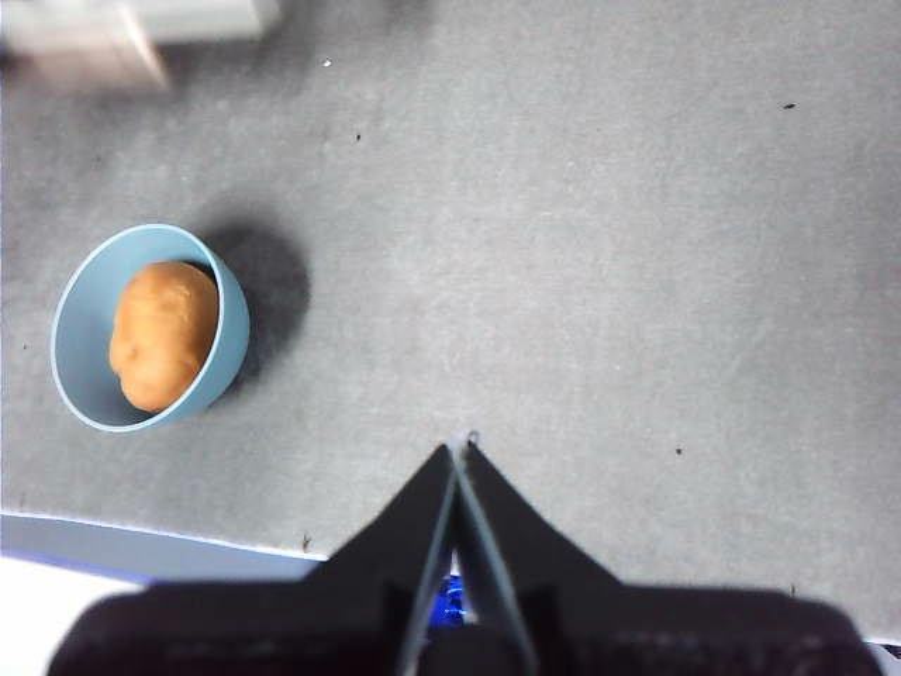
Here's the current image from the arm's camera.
estimated 3D distance, the blue bowl at x=86, y=379 to the orange-brown potato at x=166, y=313 - 7.6 cm
true width of the blue bowl - 12.2 cm
